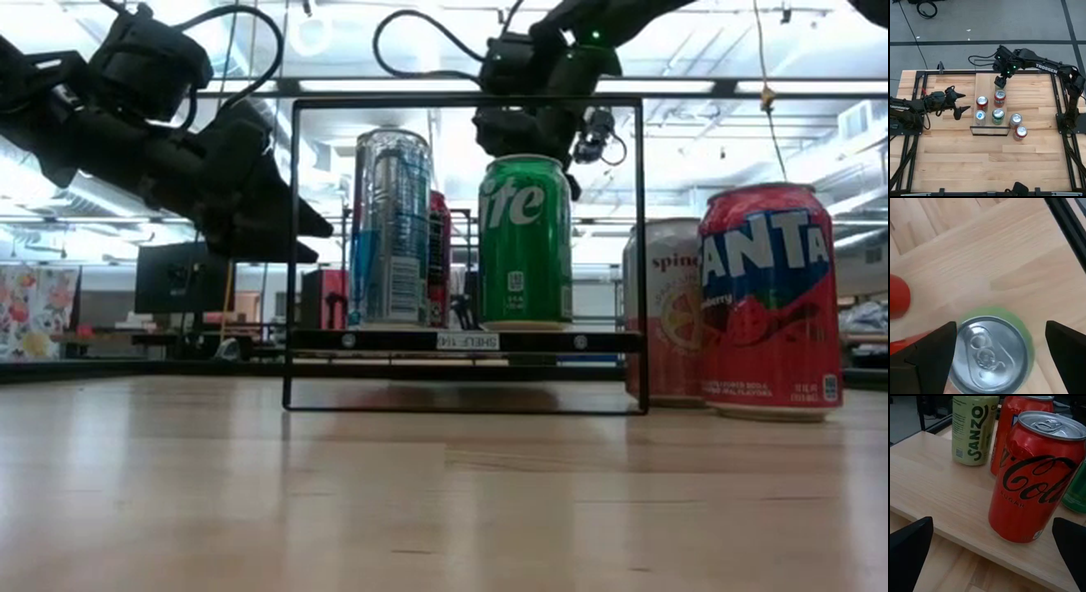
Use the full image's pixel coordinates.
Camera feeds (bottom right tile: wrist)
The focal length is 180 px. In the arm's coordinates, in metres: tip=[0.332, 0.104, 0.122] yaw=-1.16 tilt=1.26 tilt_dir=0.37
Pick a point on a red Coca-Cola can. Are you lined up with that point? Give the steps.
Red Coca-Cola can: pixel (1037, 477)
Going straight down, the gripper lands at: (979, 587)
Error right in the image ≈ 0.033 m
Error up in the image ≈ 0.038 m
Image right, in the arm's axes = (cos(yaw), sin(yaw)) = (cos(-1.16), sin(-1.16)) = (0.399, -0.917)
Image up, in the arm's axes = (-sin(yaw), cos(yaw)) = (0.917, 0.399)
Move = error right × image right + error up × image up = 0.033 × (0.399, -0.917) + 0.038 × (0.917, 0.399) = (0.048, -0.015) m
Target = tip + move = (0.332, 0.104) + (0.048, -0.015) = (0.380, 0.089) m
Distance to move = √(0.048² + (-0.015)²) = 0.050 m
Lined up (within 0.02 m)? 0.050 ≥ 0.02, so no
